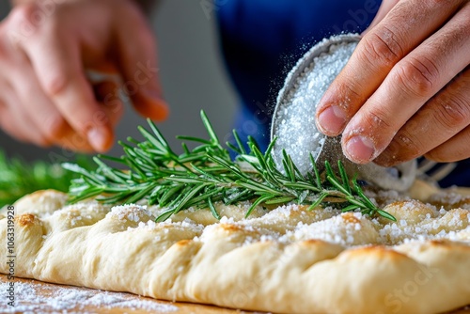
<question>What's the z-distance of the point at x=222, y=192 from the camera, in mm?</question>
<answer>The depth is 383 mm.</answer>
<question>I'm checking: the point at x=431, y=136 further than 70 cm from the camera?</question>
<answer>no</answer>
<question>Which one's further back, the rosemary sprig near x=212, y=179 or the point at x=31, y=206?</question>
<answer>The point at x=31, y=206 is deeper.</answer>
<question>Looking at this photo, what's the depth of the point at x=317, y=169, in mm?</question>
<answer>It's about 372 mm away.</answer>
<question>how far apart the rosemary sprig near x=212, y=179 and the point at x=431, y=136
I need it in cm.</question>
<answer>Somewhere around 9.6 cm.</answer>
